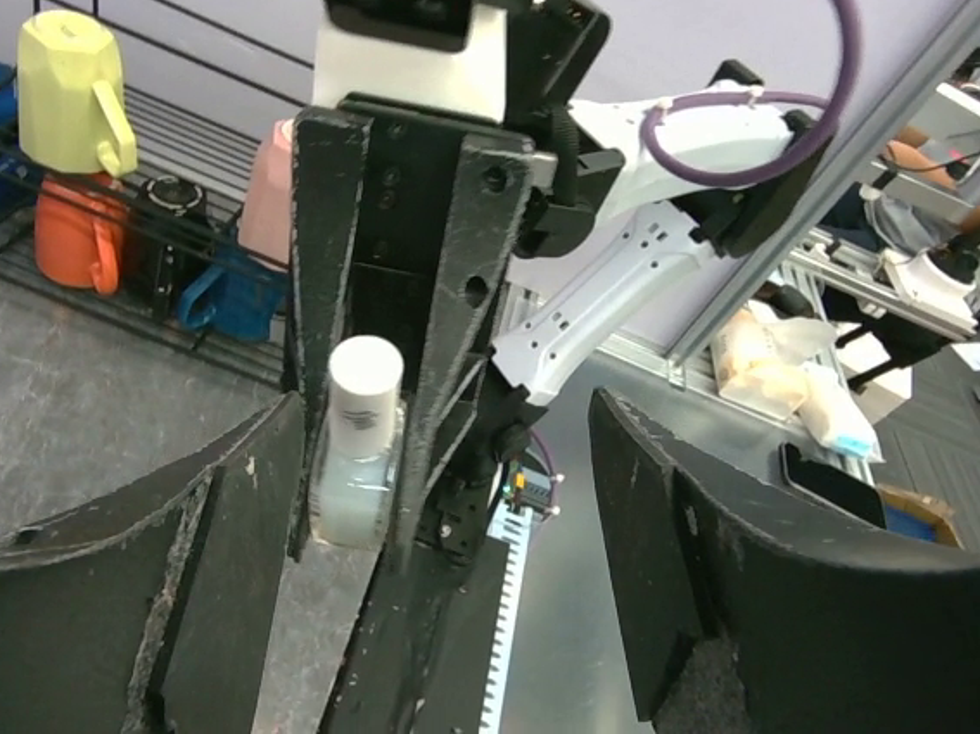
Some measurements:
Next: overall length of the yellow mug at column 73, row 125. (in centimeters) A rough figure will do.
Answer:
13 centimetres.
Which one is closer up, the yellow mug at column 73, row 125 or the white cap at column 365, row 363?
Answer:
The white cap.
